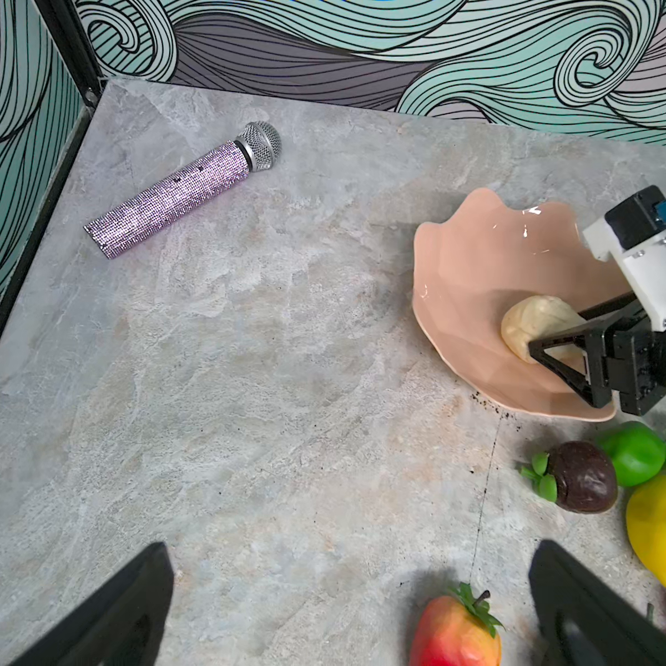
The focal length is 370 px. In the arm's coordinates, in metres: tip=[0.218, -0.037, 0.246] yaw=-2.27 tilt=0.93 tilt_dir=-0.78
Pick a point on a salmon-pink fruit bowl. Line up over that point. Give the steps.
Salmon-pink fruit bowl: at (460, 276)
Going straight down, the gripper lands at: (314, 547)
Error right in the image ≈ 0.156 m
Error up in the image ≈ 0.257 m
Image right, in the arm's axes = (cos(yaw), sin(yaw)) = (cos(-2.27), sin(-2.27)) = (-0.644, -0.765)
Image up, in the arm's axes = (-sin(yaw), cos(yaw)) = (0.765, -0.644)
Move = error right × image right + error up × image up = 0.156 × (-0.644, -0.765) + 0.257 × (0.765, -0.644) = (0.096, -0.285) m
New position = tip + move = (0.218, -0.037) + (0.096, -0.285) = (0.314, -0.322) m
Length of the move = √(0.096² + (-0.285)²) = 0.301 m
Lined up before the move (within 0.02 m)? 0.301 ≥ 0.02, so no
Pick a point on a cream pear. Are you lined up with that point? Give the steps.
Cream pear: at (535, 322)
Going straight down, the gripper lands at: (314, 547)
Error right in the image ≈ 0.200 m
Error up in the image ≈ 0.176 m
Image right, in the arm's axes = (cos(yaw), sin(yaw)) = (cos(-2.27), sin(-2.27)) = (-0.644, -0.765)
Image up, in the arm's axes = (-sin(yaw), cos(yaw)) = (0.765, -0.644)
Move = error right × image right + error up × image up = 0.200 × (-0.644, -0.765) + 0.176 × (0.765, -0.644) = (0.006, -0.266) m
New position = tip + move = (0.218, -0.037) + (0.006, -0.266) = (0.224, -0.303) m
Length of the move = √(0.006² + (-0.266)²) = 0.266 m
Lined up (within 0.02 m)? 0.266 ≥ 0.02, so no
